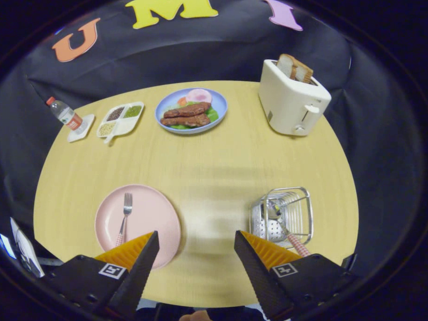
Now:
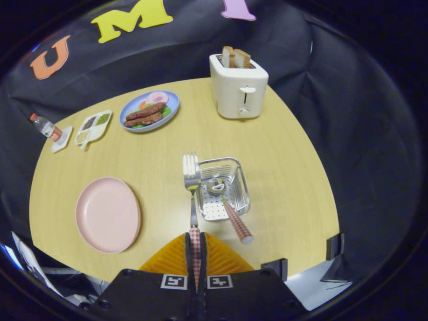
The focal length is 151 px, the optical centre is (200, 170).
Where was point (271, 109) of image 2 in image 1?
[318, 128]
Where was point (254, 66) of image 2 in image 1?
[315, 83]
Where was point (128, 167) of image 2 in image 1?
[165, 173]
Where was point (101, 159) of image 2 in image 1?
[131, 159]
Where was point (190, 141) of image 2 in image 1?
[240, 152]
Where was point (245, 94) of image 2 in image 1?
[306, 113]
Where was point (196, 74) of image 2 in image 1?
[239, 75]
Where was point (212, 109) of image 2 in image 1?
[262, 119]
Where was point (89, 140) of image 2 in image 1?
[116, 134]
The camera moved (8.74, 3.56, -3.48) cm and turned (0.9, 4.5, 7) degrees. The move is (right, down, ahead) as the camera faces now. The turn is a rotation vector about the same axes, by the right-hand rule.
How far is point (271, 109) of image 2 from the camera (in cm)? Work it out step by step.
Same point in image 1: (318, 128)
Lens distortion: too large to triangulate
Estimated depth: about 42.0 cm
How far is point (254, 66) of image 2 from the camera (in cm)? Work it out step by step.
Same point in image 1: (315, 83)
Lens distortion: too large to triangulate
Estimated depth: about 27.2 cm
